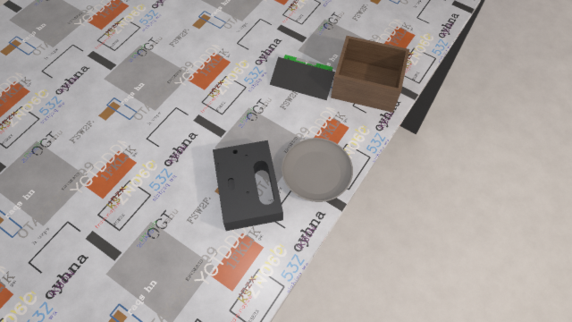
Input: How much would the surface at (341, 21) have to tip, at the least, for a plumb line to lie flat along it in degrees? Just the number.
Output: 90
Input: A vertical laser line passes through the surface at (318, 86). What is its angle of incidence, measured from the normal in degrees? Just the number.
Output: 24
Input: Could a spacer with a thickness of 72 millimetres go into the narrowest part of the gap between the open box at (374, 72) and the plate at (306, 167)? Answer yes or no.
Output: Yes
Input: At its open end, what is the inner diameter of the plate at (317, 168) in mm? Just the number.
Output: 164
